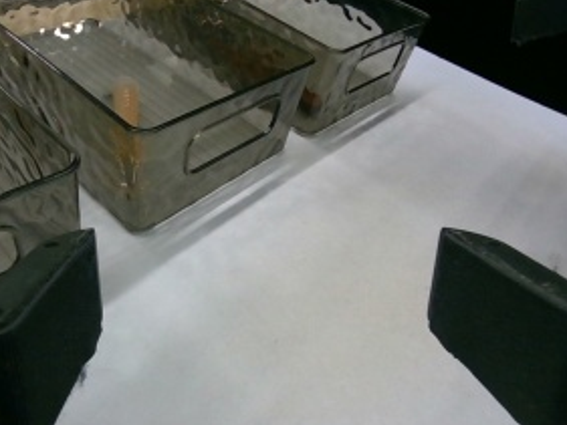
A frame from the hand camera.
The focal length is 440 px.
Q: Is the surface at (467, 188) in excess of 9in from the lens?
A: Yes.
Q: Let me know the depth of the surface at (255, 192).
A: 12.1in.
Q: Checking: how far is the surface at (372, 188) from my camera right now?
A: 13.5in.
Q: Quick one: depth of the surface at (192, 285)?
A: 9.5in.
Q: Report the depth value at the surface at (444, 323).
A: 3.8in.
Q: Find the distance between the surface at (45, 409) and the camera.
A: 2.5in.
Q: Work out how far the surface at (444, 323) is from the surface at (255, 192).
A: 8.6in.
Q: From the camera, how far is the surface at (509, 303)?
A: 3.2in.
